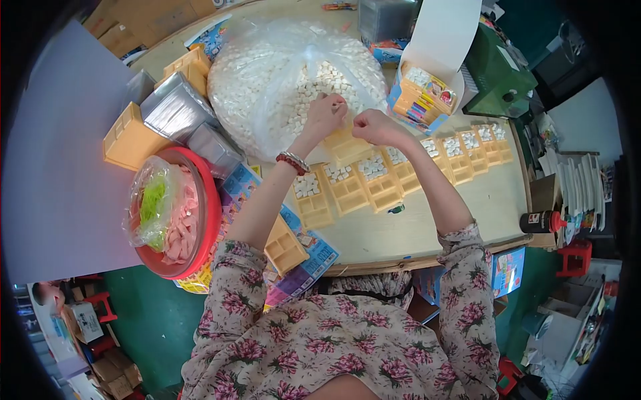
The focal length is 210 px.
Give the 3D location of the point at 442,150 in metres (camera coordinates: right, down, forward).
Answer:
(0.344, -0.154, 0.463)

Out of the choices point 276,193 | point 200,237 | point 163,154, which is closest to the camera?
point 276,193

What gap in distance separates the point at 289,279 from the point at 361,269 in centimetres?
17.1

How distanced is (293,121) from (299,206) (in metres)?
0.198

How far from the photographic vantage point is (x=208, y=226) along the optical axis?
15.26 inches

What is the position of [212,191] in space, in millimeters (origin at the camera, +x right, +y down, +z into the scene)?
(-224, -34, 403)

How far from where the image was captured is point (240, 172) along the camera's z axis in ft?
1.659

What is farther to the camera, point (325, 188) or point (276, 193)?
point (325, 188)

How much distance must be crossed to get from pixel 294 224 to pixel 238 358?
13.88 inches

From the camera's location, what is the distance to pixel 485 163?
0.444 metres

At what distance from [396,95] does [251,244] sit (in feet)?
1.424

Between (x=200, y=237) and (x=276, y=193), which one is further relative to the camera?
(x=200, y=237)

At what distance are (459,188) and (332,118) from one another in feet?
1.283

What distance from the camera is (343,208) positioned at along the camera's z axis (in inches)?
18.99

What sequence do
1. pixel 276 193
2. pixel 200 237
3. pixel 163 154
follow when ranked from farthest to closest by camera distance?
pixel 163 154
pixel 200 237
pixel 276 193

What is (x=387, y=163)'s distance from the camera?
0.474 meters

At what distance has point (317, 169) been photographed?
1.606 feet

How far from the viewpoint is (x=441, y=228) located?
298 mm

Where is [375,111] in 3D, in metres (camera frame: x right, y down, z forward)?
(0.108, -0.172, 0.331)

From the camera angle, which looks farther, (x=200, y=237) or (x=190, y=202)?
(x=190, y=202)

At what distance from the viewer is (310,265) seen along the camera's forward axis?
47.1cm

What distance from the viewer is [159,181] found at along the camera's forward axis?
0.373 m

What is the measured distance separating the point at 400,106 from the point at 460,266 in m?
0.407
